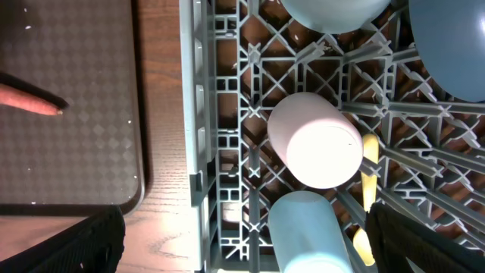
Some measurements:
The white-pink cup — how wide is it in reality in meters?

~0.056 m

